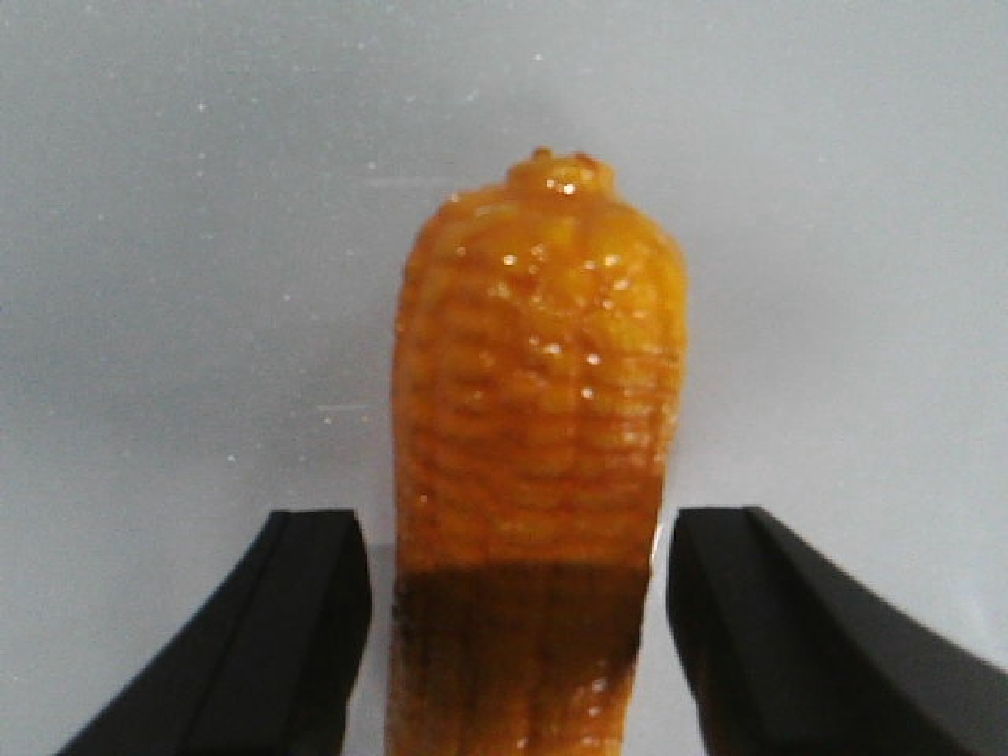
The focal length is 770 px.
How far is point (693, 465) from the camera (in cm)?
14.8
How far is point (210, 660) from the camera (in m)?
0.08
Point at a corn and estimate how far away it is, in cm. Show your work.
Location: (541, 326)
Edge pixels: (396, 451), (665, 456)
Apparent size = √((665 − 396)² + (456 − 451)²) = 269 px
Actual size ≈ 3.7 cm
Depth = focal length × actual size / apparent size = 770 × 3.7 / 269 = 10.6 cm
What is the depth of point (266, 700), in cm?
7.7
